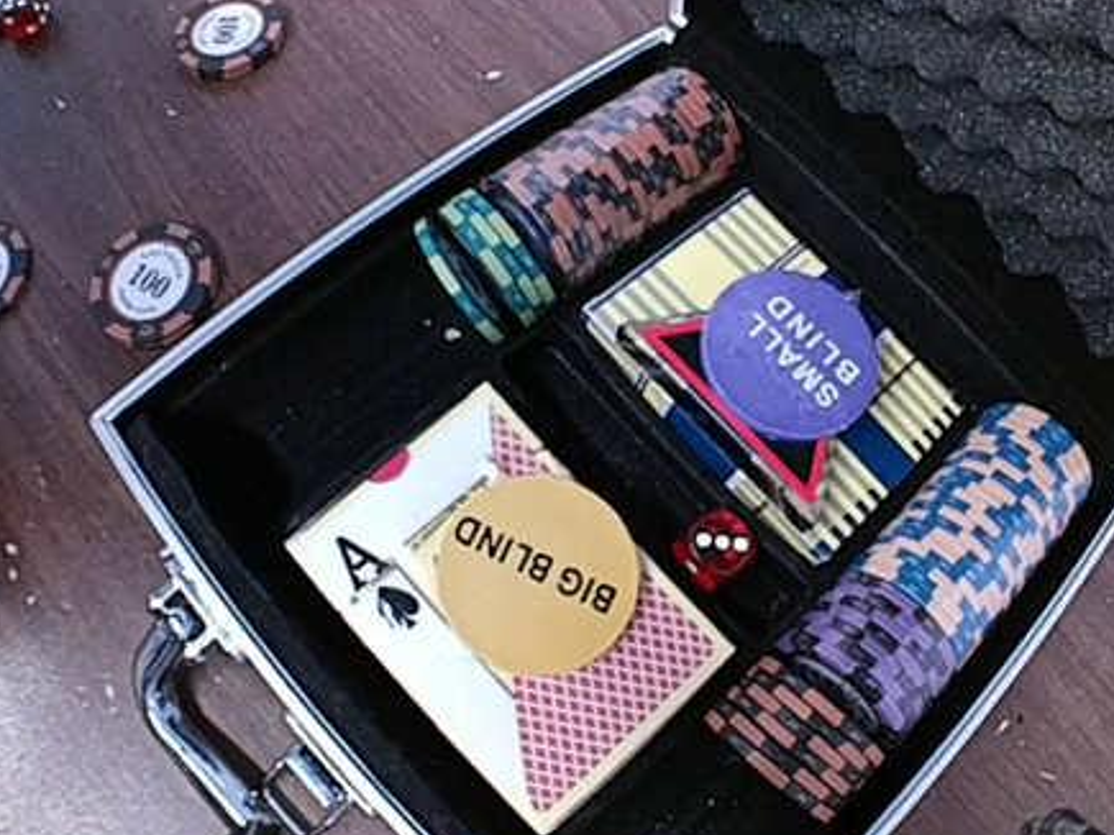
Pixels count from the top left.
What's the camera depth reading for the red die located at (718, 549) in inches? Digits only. 9
